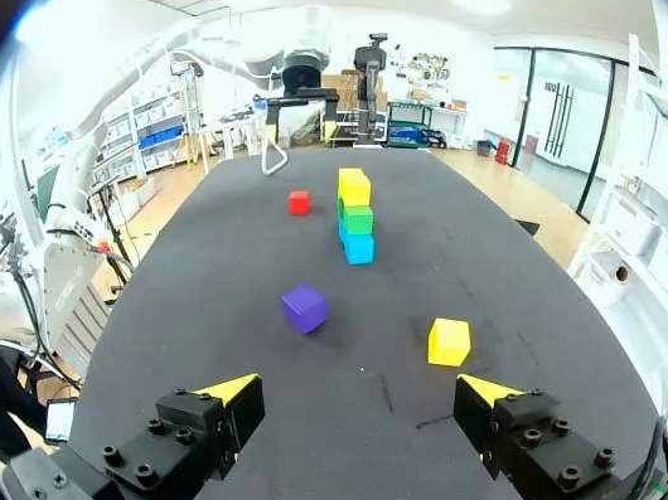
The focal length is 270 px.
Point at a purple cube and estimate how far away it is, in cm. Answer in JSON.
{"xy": [303, 304], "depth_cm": 22.9}
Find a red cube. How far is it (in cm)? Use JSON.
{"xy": [300, 199], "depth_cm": 40.0}
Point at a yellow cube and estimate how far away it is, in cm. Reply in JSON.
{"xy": [449, 339], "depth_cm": 20.8}
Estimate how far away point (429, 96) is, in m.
3.46
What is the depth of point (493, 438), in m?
0.07
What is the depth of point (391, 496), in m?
0.14
